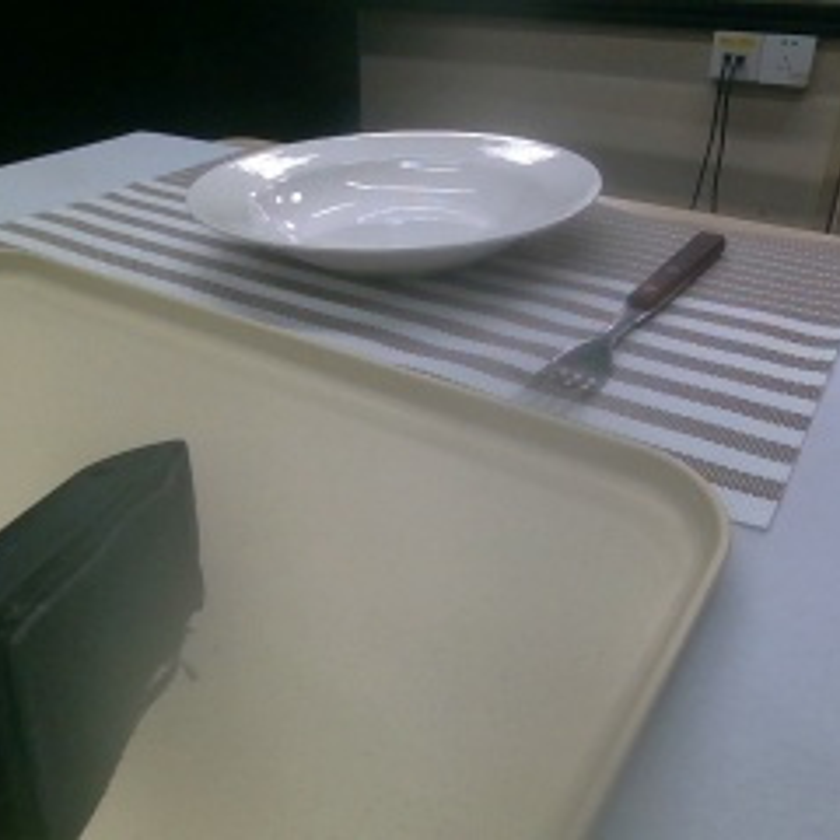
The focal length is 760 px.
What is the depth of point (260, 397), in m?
0.27
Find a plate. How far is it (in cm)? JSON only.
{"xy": [404, 201], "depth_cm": 44.8}
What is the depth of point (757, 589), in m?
0.20
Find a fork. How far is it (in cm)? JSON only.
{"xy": [575, 376], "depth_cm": 29.0}
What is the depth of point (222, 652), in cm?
17.5
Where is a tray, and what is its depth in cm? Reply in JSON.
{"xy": [460, 551], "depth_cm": 20.4}
